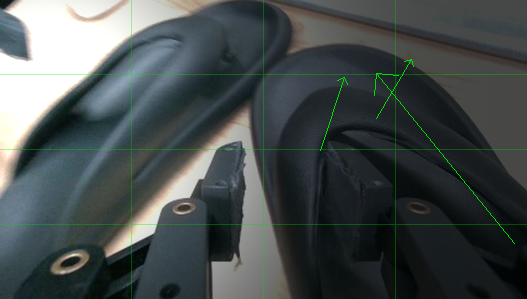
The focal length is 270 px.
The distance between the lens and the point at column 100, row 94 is 0.192 m.
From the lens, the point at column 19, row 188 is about 0.184 m away.
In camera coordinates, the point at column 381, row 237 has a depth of 0.071 m.
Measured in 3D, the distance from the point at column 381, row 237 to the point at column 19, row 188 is 0.229 m.
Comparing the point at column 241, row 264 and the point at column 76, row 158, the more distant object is the point at column 76, row 158.
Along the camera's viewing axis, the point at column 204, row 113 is 0.175 m out.
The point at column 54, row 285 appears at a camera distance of 0.049 m.
